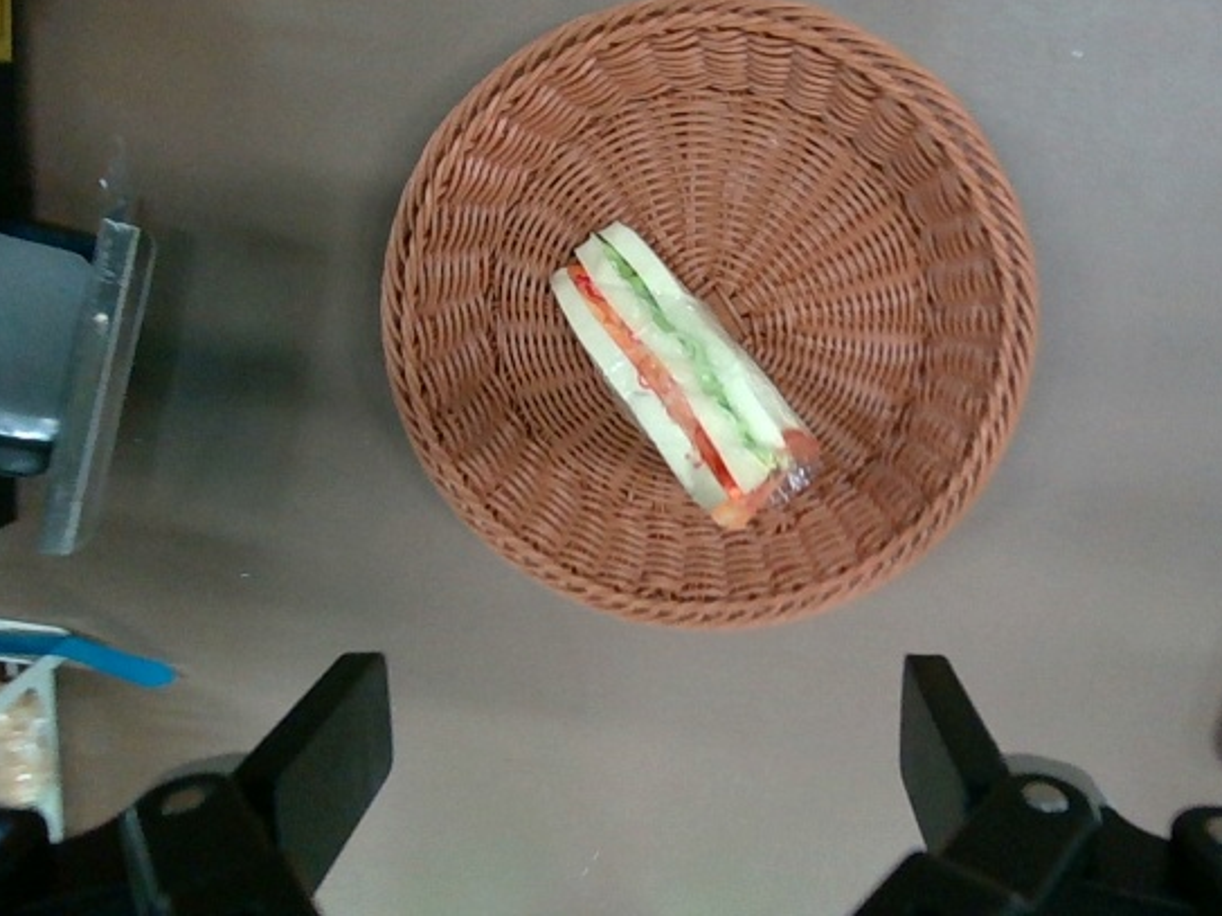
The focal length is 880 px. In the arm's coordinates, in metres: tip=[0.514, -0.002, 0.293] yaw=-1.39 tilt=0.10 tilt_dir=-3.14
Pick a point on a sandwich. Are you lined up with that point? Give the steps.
Sandwich: pixel (685, 379)
Where the gripper would land: (692, 392)
Error right in the image ≈ -0.003 m
Error up in the image ≈ 0.004 m
Image right, in the arm's axes = (cos(yaw), sin(yaw)) = (cos(-1.39), sin(-1.39)) = (0.180, -0.984)
Image up, in the arm's axes = (-sin(yaw), cos(yaw)) = (0.984, 0.180)
Move = error right * image right + error up * image up = -0.003 * (0.180, -0.984) + 0.004 * (0.984, 0.180) = (0.003, 0.004) m
New position = tip + move = (0.514, -0.002) + (0.003, 0.004) = (0.517, 0.002) m
Distance to move = sqrt(0.003^2 + 0.004^2) = 0.005 m
Lined up (within 0.02 m)? 0.005 < 0.02, so yes
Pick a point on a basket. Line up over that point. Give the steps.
Basket: pixel (453, 241)
Where the gripper would land: (692, 392)
Error right in the image ≈ -0.111 m
Error up in the image ≈ 0.054 m
Image right, in the arm's axes = (cos(yaw), sin(yaw)) = (cos(-1.39), sin(-1.39)) = (0.180, -0.984)
Image up, in the arm's axes = (-sin(yaw), cos(yaw)) = (0.984, 0.180)
Move = error right * image right + error up * image up = -0.111 * (0.180, -0.984) + 0.054 * (0.984, 0.180) = (0.033, 0.119) m
New position = tip + move = (0.514, -0.002) + (0.033, 0.119) = (0.547, 0.117) m
Distance to move = sqrt(0.033^2 + 0.119^2) = 0.123 m
Lined up before moving (within 0.02 m)? 0.123 >= 0.02, so no
